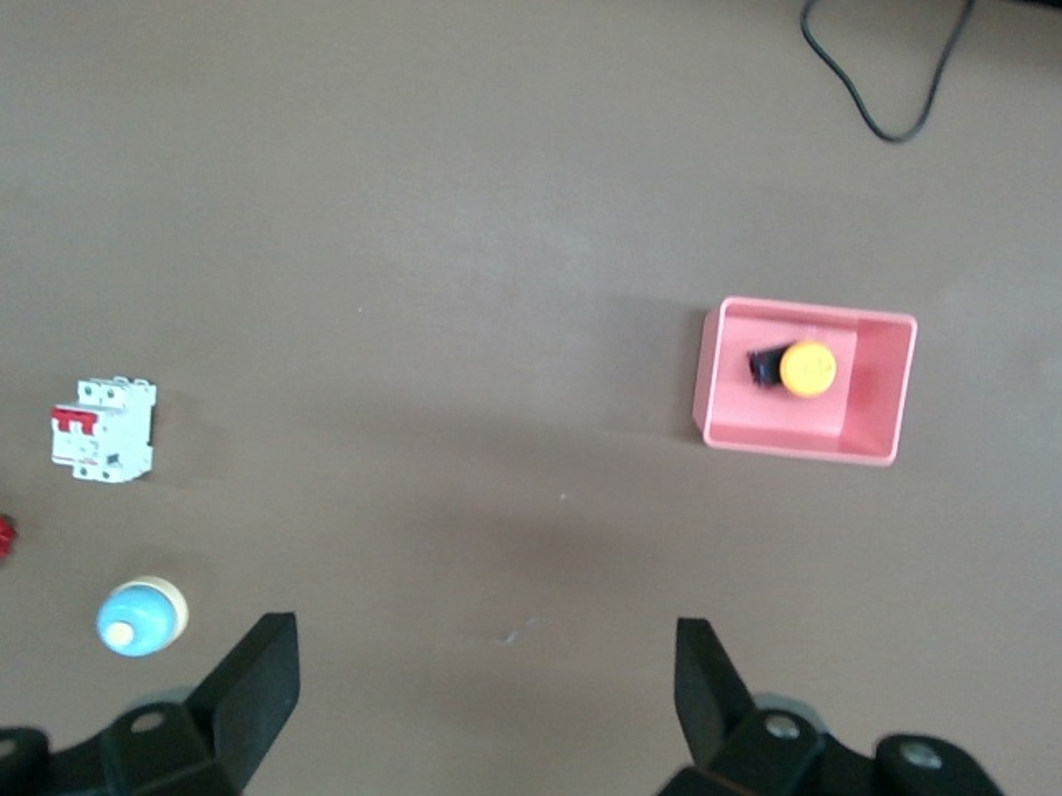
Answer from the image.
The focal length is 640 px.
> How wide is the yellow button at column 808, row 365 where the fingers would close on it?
~0.039 metres.
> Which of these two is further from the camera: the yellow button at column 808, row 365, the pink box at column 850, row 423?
The pink box.
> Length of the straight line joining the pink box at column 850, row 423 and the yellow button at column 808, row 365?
~0.113 metres.
